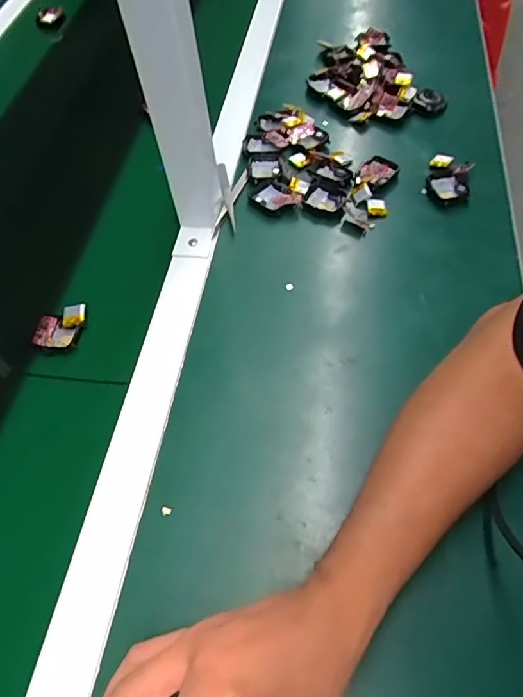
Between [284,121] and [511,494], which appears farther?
[284,121]

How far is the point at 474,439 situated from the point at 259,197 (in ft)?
1.094

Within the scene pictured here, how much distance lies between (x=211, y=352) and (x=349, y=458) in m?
0.149

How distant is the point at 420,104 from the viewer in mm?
583

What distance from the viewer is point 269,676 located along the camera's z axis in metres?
0.243

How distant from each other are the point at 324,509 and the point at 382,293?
20.4 centimetres

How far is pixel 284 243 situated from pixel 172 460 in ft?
0.801

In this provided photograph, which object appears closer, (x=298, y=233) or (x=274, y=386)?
(x=274, y=386)

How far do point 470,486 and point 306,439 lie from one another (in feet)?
0.411

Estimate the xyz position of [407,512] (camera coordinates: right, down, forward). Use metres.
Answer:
(0.087, 0.098, 0.294)

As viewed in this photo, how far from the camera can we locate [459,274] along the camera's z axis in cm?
46.7

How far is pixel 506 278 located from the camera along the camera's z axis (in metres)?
0.463

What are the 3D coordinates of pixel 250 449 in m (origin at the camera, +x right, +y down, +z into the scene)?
(-0.009, 0.079, 0.386)

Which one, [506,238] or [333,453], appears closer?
[333,453]

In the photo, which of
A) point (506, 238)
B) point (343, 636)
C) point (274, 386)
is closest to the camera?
point (343, 636)

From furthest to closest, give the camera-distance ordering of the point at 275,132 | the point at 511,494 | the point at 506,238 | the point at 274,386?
the point at 275,132 > the point at 506,238 > the point at 274,386 > the point at 511,494

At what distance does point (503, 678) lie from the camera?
29.7 cm

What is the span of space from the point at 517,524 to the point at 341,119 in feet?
1.560

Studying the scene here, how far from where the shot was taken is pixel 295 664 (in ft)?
0.817

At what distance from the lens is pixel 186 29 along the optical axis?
0.373 metres

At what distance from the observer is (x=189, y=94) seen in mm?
413

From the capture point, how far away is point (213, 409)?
407 millimetres

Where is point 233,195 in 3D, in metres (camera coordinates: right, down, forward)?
(-0.030, -0.164, 0.531)
